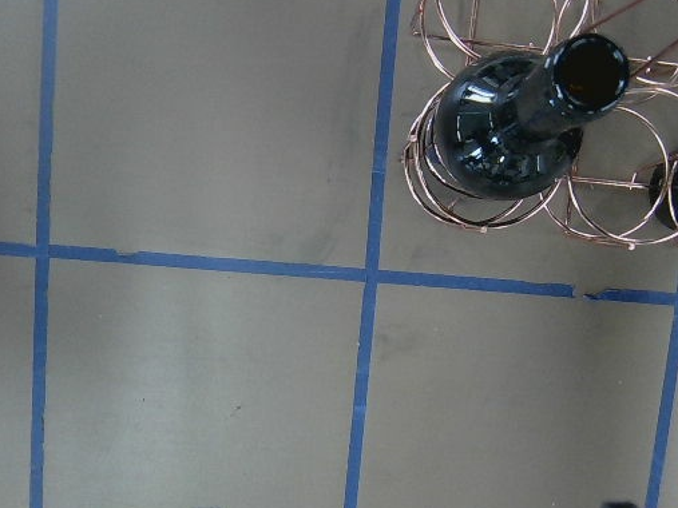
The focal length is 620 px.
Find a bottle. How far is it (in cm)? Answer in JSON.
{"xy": [508, 120], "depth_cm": 26.3}
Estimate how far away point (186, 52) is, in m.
0.44
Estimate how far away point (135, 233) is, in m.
0.46
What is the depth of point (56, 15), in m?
0.44
